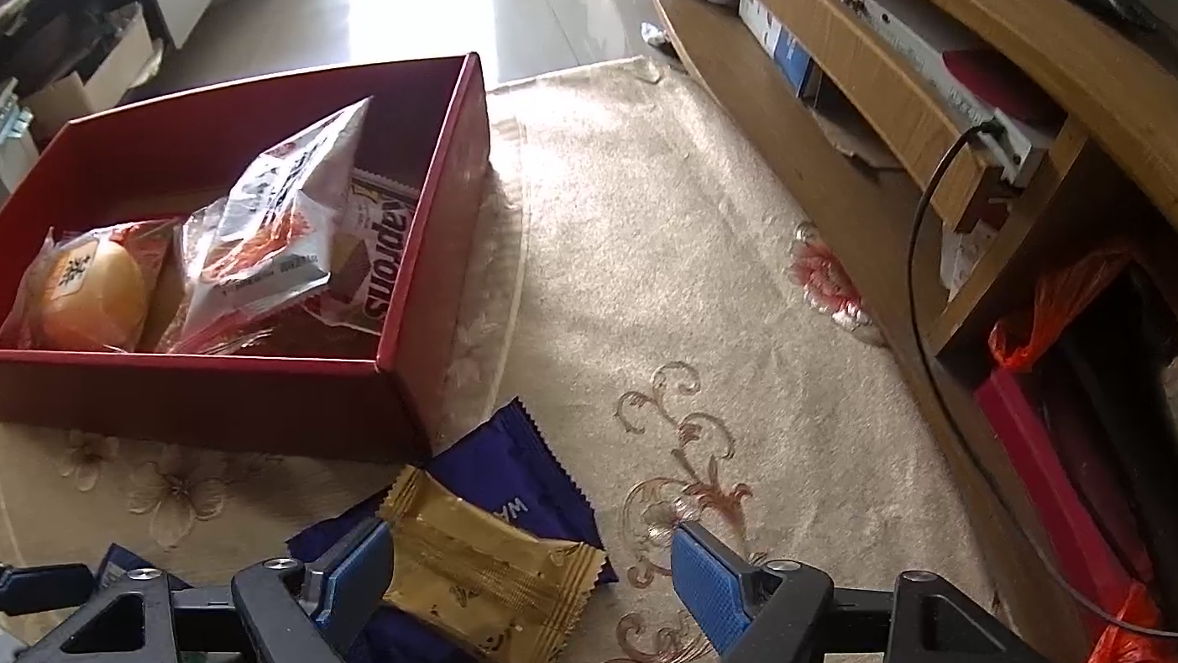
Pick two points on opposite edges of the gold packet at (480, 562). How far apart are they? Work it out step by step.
True size ≈ 4.1 cm
Edges: (448, 635), (501, 517)
Apparent size = √((501 - 448)² + (635 - 517)²) = 129 px
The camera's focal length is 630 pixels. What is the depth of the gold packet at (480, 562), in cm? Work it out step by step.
Distance from the camera = focal length · true size / apparent size = 630 · 4.1 / 129 = 20.0 cm
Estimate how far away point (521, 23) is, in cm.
95.0
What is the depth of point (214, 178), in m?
0.32
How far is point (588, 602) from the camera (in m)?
0.20
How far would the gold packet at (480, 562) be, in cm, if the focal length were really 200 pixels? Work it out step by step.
Distance from the camera = focal length · true size / apparent size = 200 · 4.1 / 129 = 6.4 cm
